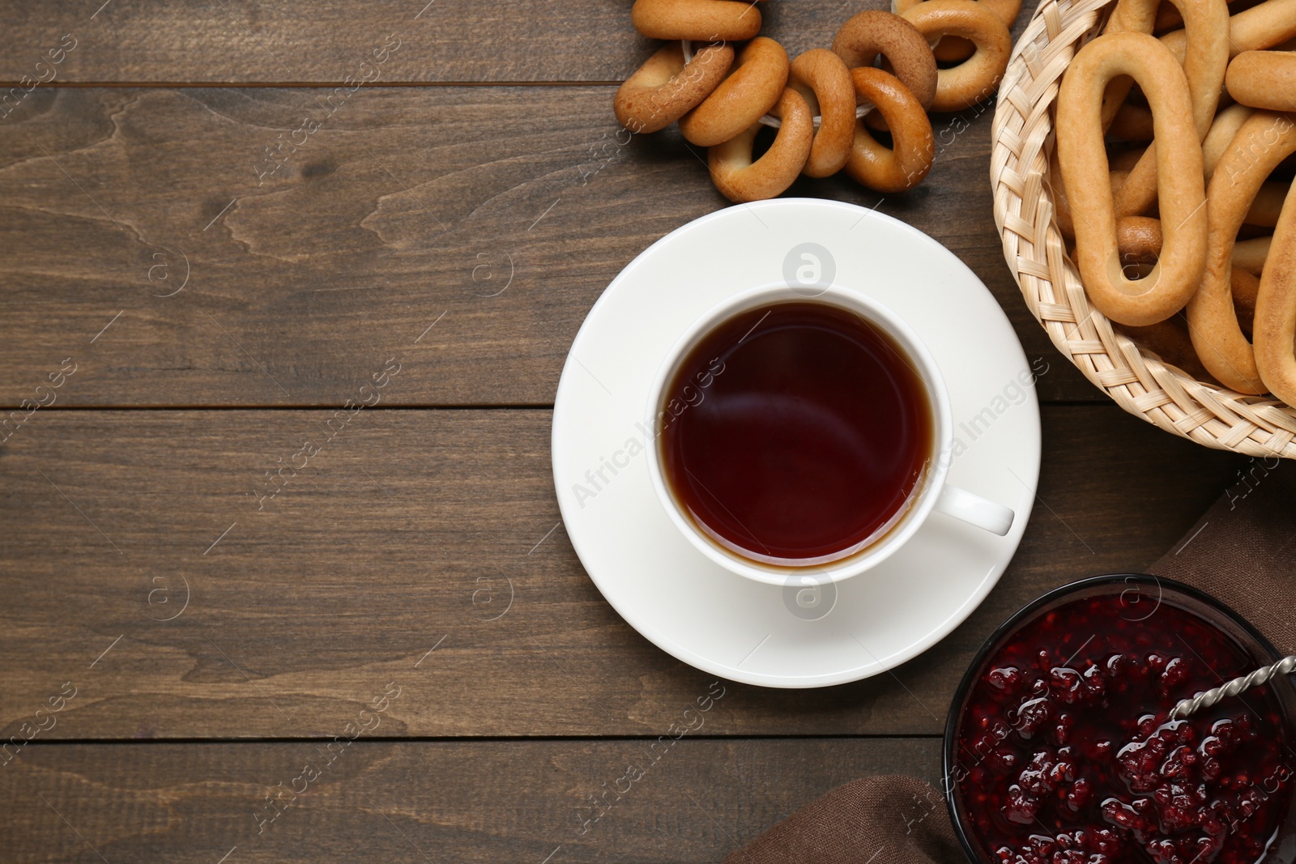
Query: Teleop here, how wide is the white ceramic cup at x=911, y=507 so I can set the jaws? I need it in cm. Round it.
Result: About 8 cm across.
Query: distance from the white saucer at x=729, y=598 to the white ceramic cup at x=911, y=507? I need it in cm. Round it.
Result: It's about 6 cm.
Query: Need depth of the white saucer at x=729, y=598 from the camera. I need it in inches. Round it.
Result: Somewhere near 14 in.
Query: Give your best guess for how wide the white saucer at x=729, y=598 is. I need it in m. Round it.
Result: About 0.15 m across.
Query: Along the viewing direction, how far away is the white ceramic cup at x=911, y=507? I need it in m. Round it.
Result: About 0.34 m.
